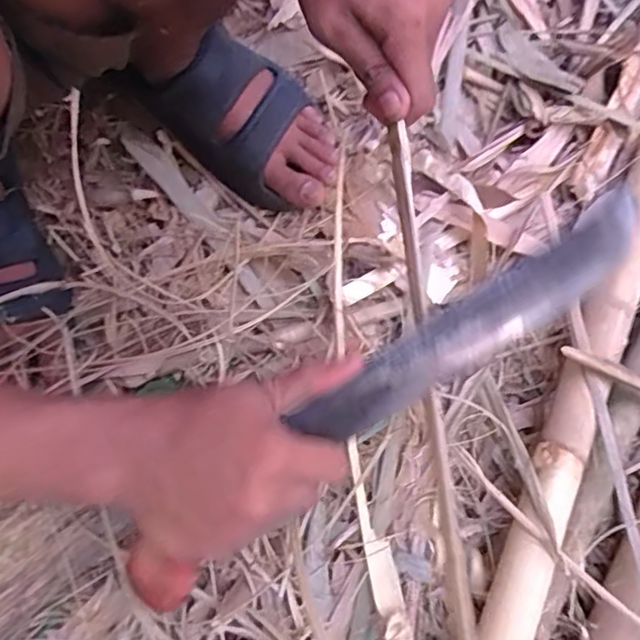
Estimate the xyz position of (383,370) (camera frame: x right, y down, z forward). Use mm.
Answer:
(33, 26, 318)

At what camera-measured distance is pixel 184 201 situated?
1.829 ft

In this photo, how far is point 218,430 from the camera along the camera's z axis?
30.2 centimetres

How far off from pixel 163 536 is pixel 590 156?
1.801 ft

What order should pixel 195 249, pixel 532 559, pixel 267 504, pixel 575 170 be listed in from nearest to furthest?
pixel 267 504, pixel 532 559, pixel 195 249, pixel 575 170

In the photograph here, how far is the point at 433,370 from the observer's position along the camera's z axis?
0.319 m

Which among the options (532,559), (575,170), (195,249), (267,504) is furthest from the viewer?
(575,170)

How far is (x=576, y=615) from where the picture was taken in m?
0.538

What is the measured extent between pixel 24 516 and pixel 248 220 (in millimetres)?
321

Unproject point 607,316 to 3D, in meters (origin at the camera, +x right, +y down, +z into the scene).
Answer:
(0.260, -0.003, 0.552)

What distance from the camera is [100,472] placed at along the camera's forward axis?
11.80 inches

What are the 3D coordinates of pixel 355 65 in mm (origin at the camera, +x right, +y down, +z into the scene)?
(19, -138, 330)

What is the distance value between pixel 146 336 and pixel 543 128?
0.424 m

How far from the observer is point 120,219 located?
55.7cm

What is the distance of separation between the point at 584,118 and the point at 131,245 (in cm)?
46.7

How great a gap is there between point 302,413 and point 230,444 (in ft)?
0.143

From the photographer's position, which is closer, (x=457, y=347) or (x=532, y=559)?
(x=457, y=347)

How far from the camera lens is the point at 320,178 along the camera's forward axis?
0.573 meters

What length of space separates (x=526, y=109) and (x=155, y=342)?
419 mm

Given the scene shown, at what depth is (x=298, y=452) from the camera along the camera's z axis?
12.04 inches

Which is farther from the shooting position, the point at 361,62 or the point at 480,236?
the point at 480,236

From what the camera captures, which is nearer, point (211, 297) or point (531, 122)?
point (211, 297)

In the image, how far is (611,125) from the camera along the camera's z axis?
622 mm
